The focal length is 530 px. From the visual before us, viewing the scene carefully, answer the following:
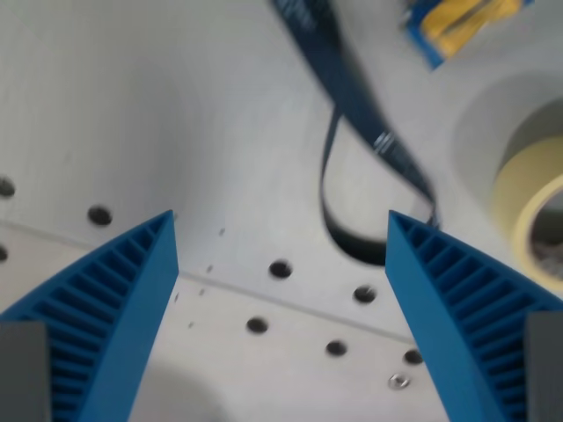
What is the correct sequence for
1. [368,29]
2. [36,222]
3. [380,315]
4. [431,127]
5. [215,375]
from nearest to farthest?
[368,29], [431,127], [36,222], [380,315], [215,375]

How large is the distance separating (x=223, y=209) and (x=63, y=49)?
5.66 inches

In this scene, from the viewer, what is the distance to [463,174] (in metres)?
0.36

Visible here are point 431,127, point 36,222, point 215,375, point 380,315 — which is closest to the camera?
point 431,127

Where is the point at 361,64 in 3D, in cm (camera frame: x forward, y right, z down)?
(33.1, 4.9, -9.8)

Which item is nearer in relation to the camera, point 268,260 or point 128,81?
point 128,81

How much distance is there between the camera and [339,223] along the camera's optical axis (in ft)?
1.27

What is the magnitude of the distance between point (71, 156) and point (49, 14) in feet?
0.30

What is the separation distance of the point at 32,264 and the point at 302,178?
21.9cm

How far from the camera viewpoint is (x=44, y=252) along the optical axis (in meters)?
0.41

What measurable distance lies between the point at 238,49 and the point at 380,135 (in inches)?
4.09

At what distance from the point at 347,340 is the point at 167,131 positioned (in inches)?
8.72

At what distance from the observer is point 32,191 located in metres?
0.38

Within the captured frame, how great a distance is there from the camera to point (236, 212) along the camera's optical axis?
38.5 centimetres

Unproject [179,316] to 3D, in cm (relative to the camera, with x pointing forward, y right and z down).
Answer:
(43.4, -8.3, 7.6)

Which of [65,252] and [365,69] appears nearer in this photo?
[365,69]

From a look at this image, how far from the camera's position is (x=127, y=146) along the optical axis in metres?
0.36

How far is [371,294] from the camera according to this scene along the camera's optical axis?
0.42m

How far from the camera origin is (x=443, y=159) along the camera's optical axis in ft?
1.18

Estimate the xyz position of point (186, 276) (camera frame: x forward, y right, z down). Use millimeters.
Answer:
(414, -75, 41)

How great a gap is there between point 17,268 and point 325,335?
24.7 centimetres

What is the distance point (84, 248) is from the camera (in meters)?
0.41

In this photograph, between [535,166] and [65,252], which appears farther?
[65,252]
